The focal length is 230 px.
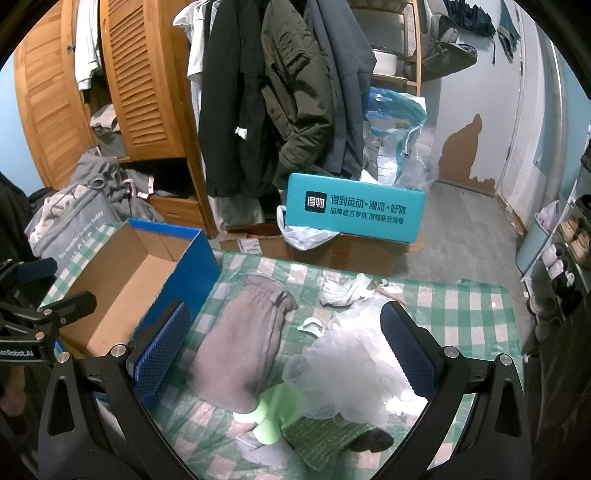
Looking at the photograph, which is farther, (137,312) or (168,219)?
(168,219)

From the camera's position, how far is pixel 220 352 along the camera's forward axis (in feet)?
0.89

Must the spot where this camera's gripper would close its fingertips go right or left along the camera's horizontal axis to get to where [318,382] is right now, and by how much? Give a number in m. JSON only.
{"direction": "right", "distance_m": 0.034}

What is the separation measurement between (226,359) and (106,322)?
300 mm

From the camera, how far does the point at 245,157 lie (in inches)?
24.24

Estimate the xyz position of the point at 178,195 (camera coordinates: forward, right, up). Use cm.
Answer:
(107.3, -55.8, 22.7)

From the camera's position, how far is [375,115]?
1.539 feet

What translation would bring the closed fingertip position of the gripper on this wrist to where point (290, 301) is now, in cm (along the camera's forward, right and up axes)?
(21.6, 0.5, -6.0)

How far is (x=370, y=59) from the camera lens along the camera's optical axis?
0.40m

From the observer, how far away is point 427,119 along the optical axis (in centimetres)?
76.8

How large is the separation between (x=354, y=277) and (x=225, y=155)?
47.7 cm

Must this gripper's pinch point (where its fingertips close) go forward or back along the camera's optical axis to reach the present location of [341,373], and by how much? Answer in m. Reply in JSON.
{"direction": "forward", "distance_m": 0.064}

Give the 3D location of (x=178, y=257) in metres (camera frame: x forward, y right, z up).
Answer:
(0.436, -0.223, -0.039)

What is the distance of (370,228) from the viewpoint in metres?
0.53

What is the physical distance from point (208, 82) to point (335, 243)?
0.57 m

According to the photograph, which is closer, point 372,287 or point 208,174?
point 372,287

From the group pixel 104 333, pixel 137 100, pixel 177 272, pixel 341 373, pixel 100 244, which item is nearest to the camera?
pixel 341 373

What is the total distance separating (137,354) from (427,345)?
0.10 metres

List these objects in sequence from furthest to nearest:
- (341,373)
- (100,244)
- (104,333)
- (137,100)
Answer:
(137,100), (100,244), (104,333), (341,373)

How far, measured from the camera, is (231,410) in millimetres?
238

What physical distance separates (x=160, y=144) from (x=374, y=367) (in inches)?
37.00

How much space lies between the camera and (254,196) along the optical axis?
0.67m

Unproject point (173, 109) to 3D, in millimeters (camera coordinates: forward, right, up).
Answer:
(619, -386, 443)

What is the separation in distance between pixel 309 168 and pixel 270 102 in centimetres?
22.0

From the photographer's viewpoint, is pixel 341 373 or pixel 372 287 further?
pixel 372 287

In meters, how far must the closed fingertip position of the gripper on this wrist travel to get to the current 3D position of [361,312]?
0.17

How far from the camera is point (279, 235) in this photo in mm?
874
